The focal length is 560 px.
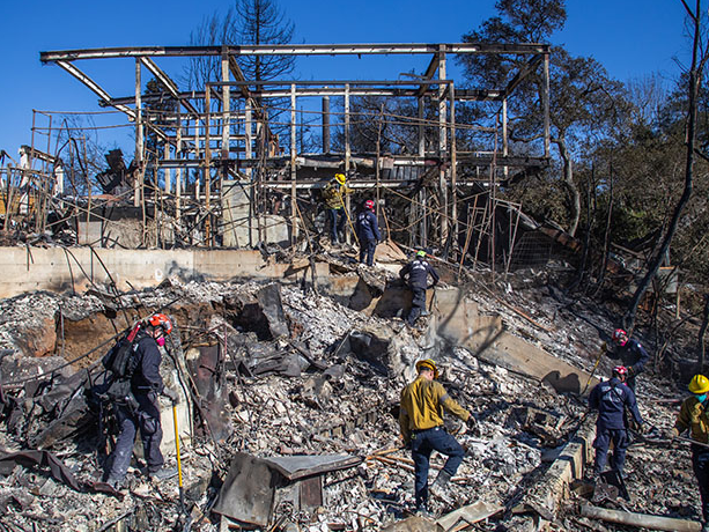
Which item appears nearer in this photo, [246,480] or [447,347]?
[246,480]

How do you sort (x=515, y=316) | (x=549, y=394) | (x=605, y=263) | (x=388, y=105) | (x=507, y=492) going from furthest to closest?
(x=388, y=105) → (x=605, y=263) → (x=515, y=316) → (x=549, y=394) → (x=507, y=492)

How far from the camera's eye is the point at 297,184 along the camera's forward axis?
47.4 feet

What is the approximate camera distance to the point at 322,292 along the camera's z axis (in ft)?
34.3

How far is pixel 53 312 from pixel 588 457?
25.1 ft

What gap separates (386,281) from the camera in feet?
34.7

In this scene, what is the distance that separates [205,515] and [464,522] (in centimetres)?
251

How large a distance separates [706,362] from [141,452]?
11116mm

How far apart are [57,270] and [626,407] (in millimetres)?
8082

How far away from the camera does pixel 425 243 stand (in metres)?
13.3

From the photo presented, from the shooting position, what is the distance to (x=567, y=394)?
967cm

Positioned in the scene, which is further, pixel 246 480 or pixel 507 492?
pixel 507 492

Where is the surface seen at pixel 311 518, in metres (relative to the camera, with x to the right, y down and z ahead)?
(-0.42, 2.48, 5.43)

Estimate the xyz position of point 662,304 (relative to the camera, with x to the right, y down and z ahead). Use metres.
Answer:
(7.42, 0.94, 13.67)

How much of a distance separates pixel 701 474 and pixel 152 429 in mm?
5795

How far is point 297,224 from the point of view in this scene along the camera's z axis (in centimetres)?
1206

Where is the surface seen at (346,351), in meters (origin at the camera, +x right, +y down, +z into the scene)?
(-0.14, 1.38, 9.05)

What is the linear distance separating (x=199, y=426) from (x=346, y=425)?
1902 millimetres

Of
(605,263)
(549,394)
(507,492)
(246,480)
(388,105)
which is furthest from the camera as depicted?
(388,105)

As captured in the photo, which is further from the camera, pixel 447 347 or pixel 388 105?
pixel 388 105

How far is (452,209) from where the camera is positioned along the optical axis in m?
12.6

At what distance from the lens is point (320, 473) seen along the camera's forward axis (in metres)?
5.52

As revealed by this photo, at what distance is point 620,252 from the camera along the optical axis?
52.3 feet
